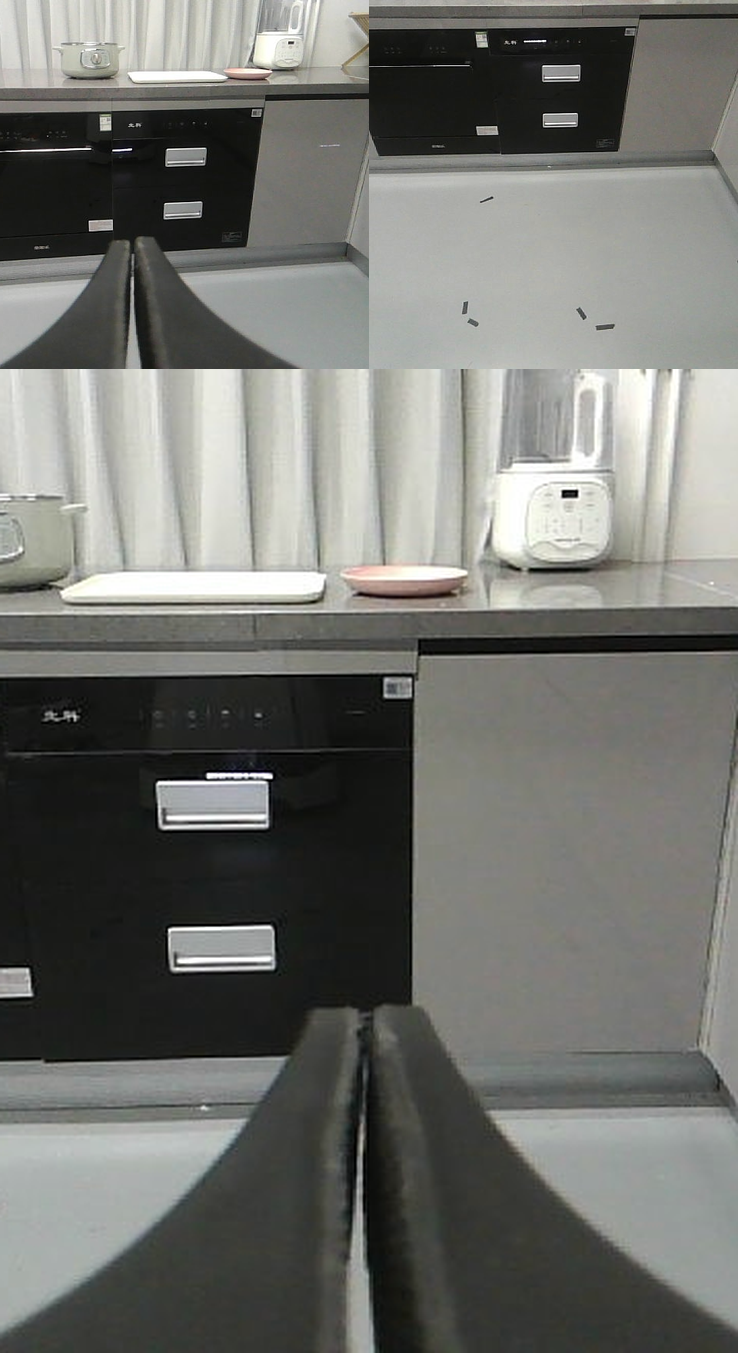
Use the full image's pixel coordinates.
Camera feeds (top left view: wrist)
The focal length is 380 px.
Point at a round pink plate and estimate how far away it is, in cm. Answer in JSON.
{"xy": [247, 74], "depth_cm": 154.7}
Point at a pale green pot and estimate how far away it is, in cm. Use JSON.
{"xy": [89, 59], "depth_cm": 148.6}
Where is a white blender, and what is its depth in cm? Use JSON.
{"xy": [279, 38], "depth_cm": 178.7}
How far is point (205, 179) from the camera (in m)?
1.54
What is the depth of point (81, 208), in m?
1.52
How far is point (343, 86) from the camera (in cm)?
145.6
